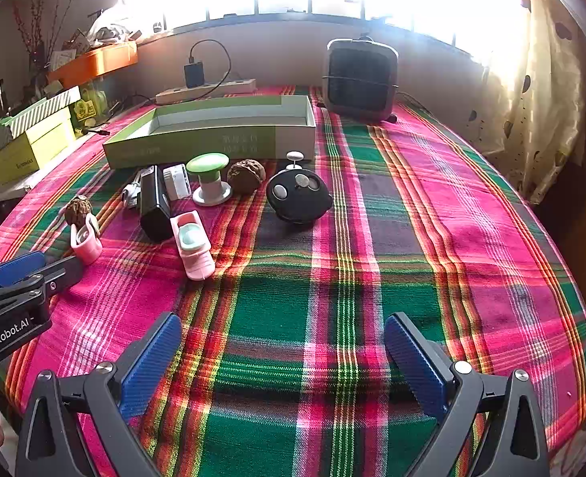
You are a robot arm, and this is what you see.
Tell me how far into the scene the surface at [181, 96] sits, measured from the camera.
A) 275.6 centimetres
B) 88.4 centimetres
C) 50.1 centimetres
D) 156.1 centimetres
C)

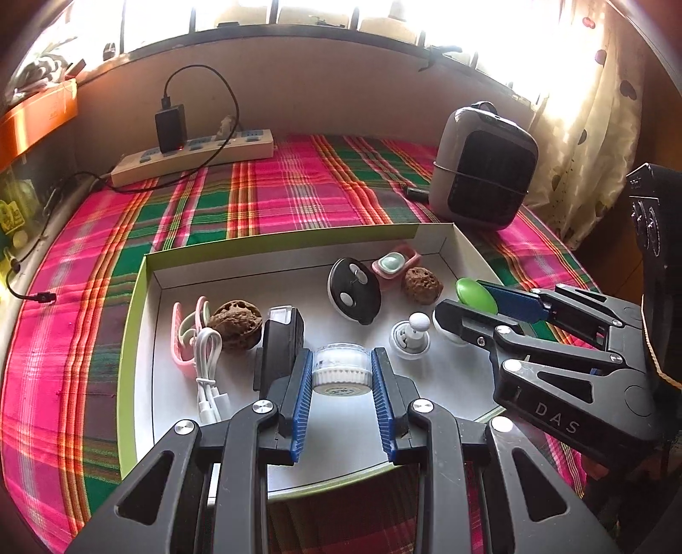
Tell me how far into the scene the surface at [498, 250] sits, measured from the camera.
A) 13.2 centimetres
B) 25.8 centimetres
B)

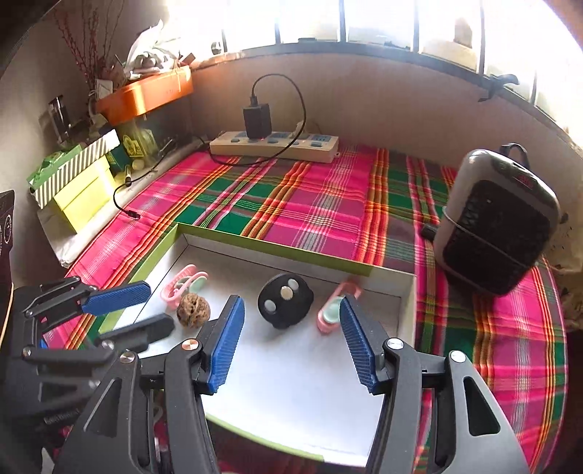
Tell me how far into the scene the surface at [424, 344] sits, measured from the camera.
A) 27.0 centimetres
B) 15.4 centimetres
B)

